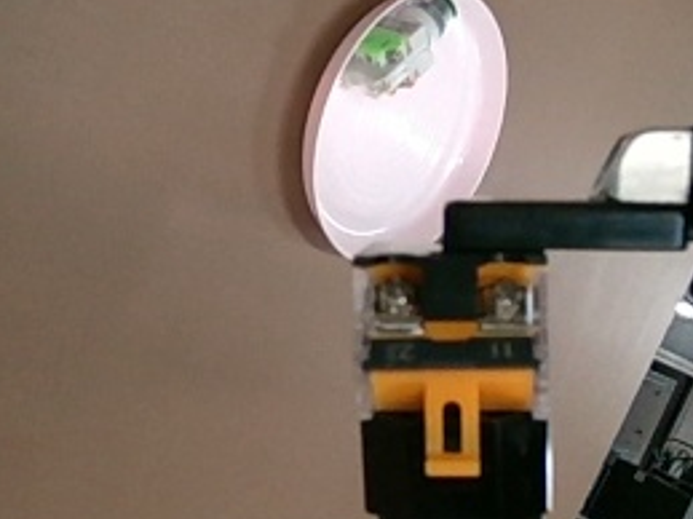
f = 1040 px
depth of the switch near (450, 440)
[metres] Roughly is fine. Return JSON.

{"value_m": 0.18}

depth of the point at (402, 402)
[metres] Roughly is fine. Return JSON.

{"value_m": 0.18}

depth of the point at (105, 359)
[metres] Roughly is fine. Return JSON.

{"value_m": 0.56}

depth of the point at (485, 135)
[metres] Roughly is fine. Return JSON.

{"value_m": 0.72}

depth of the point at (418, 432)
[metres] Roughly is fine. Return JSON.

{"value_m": 0.18}

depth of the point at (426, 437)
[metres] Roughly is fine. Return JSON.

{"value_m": 0.18}

